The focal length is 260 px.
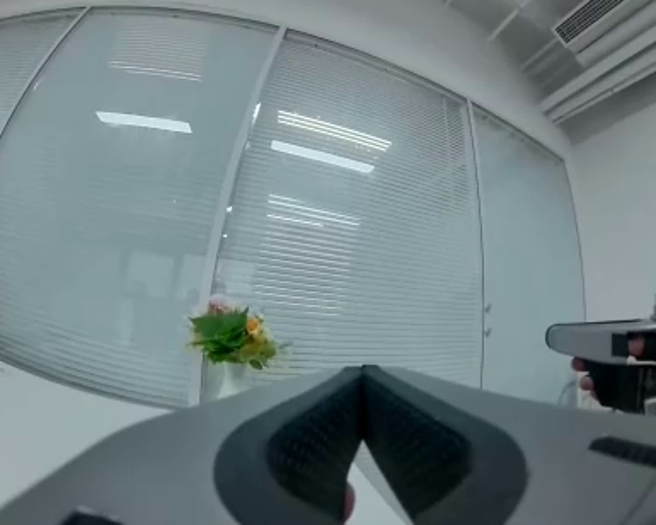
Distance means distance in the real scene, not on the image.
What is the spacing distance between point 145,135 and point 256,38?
65.1 cm

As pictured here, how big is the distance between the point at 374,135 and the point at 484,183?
64.5 centimetres

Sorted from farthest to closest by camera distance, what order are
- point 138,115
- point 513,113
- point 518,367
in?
point 513,113 > point 518,367 > point 138,115

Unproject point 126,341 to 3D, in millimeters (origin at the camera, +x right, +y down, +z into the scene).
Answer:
(-581, 231, 639)

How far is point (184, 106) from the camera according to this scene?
0.774m

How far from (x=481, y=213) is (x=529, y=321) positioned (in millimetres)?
624

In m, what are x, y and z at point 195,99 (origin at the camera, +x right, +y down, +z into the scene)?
(-0.496, -0.580, 0.788)

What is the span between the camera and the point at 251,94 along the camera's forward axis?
2.791ft

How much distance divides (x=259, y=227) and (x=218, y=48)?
807 mm

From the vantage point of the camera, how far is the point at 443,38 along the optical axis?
4.180 ft

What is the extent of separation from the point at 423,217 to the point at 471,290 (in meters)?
0.384

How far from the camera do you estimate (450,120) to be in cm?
114.9

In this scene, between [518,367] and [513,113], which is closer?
[518,367]

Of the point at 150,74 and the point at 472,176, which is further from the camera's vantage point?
the point at 472,176

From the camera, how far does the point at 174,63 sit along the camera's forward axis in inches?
30.64

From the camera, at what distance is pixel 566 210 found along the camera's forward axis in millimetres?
1371

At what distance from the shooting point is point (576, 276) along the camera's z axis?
1.291m

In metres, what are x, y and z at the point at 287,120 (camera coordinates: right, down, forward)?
(-0.163, -0.534, 0.887)

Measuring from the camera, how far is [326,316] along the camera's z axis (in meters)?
0.825

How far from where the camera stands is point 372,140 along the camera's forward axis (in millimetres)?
981

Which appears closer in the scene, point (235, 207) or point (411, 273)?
point (235, 207)

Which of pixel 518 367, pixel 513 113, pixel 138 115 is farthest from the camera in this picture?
pixel 513 113

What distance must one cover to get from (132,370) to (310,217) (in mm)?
727
